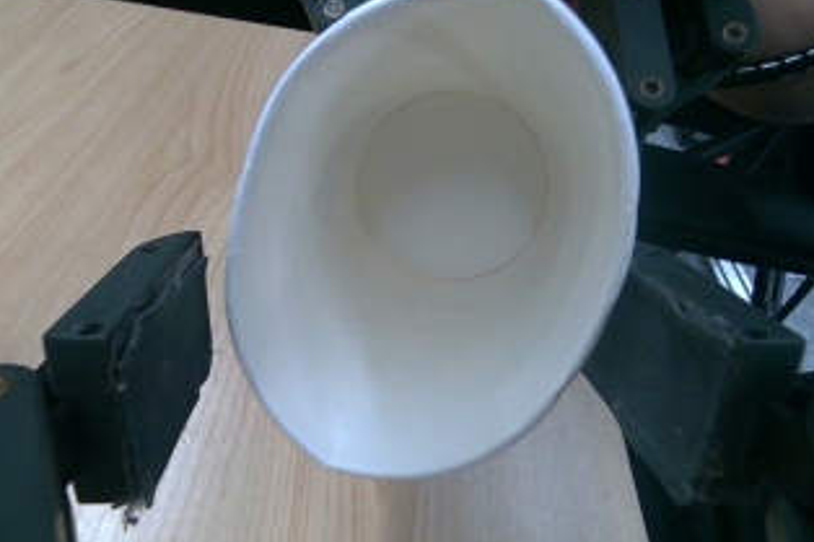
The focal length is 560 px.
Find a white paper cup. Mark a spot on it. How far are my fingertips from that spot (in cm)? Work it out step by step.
Where the fingertips would meet: pixel (410, 287), depth ≈ 11.2 cm
White paper cup: pixel (434, 229), depth ≈ 11.8 cm
Forward = object depth − fingertip depth = 11.8 − 11.2 = 0.6 cm
Right of the fingertips ≈ 0.6 cm
Down from the fingertips ≈ -1.2 cm
Total distance = √(forward² + right² + down²) = √(0.6² + 0.6² + (-1.2)²) = 1.5 cm
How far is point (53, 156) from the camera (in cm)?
30.9
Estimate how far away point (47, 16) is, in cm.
41.6
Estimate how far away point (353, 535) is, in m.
0.194
